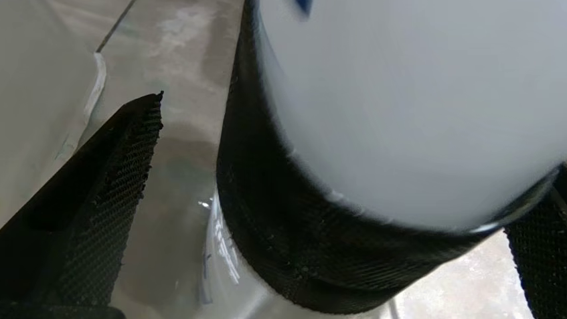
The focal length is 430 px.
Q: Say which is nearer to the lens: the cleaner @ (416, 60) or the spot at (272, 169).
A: cleaner @ (416, 60)
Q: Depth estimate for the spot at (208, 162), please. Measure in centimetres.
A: 26.3
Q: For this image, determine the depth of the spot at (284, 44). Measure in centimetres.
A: 6.0
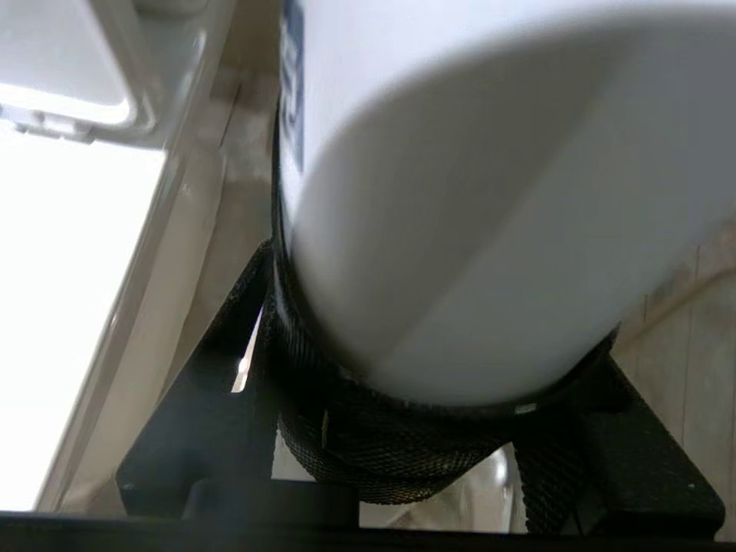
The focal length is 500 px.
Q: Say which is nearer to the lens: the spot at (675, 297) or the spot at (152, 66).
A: spot at (152, 66)
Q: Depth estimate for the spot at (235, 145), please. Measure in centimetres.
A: 77.7
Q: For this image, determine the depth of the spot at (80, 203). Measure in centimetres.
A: 30.5
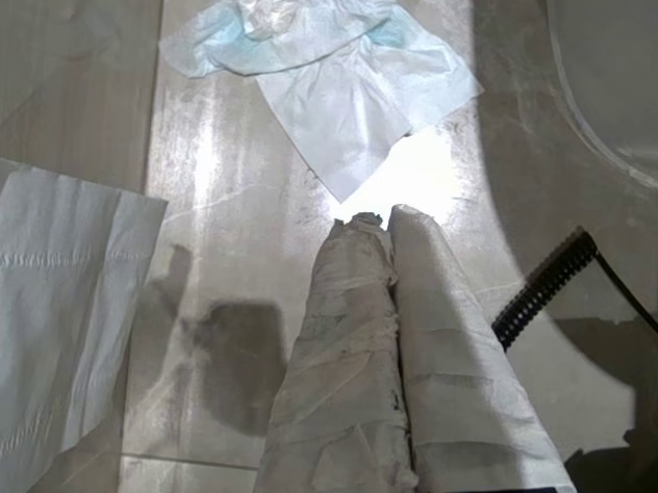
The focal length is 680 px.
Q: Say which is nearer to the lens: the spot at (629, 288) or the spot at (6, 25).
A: spot at (6, 25)
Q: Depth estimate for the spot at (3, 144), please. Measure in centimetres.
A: 33.9
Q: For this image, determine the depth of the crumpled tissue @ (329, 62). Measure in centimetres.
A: 58.1
